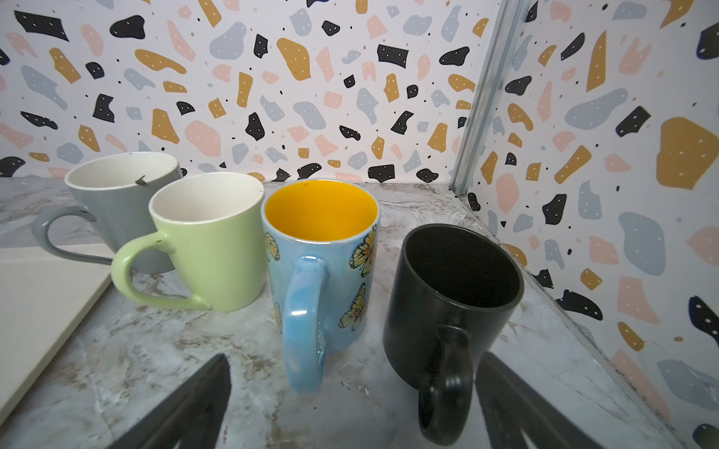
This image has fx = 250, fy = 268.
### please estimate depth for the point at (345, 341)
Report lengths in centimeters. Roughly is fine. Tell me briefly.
Roughly 20 centimetres from the viewpoint.

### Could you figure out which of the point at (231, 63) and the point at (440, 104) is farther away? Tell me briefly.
The point at (440, 104), I'd say.

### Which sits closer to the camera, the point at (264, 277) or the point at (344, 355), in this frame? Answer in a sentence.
That's the point at (344, 355).

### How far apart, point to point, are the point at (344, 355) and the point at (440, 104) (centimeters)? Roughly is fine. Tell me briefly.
42 centimetres or so.

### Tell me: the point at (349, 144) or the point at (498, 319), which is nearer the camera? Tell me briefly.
Should be the point at (498, 319).

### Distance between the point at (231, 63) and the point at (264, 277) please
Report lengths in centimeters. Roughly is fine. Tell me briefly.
Roughly 34 centimetres in a straight line.

